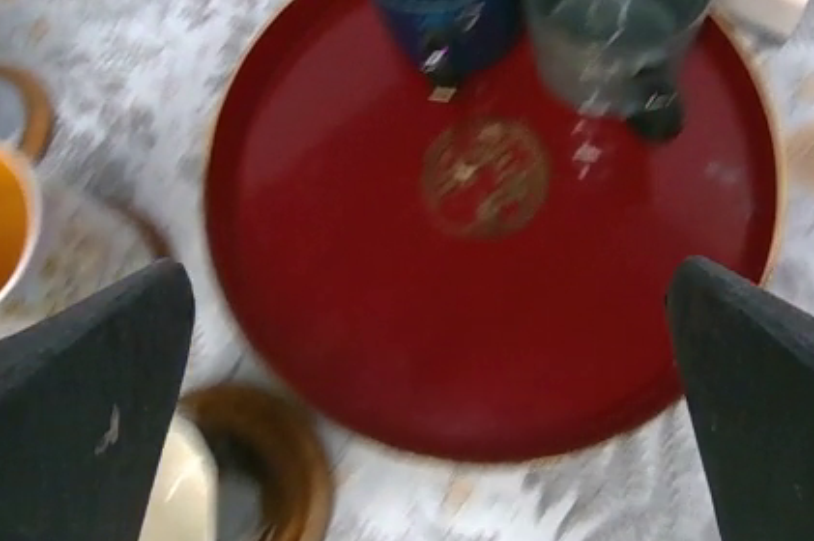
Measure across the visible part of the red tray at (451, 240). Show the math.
Actual size ≈ 29.2 cm
Edge pixels: (207, 184), (766, 268)
Size in pixels = sqrt((766 - 207)^2 + (268 - 184)^2) = 565 px
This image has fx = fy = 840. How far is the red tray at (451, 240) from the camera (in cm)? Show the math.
Depth = focal length * actual size / size in pixels = 840 * 29.2 / 565 = 43.4 cm
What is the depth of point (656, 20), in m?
0.46
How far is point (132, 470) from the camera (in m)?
0.12
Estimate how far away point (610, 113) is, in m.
0.44
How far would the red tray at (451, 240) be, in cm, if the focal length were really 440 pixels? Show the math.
Depth = focal length * actual size / size in pixels = 440 * 29.2 / 565 = 22.7 cm
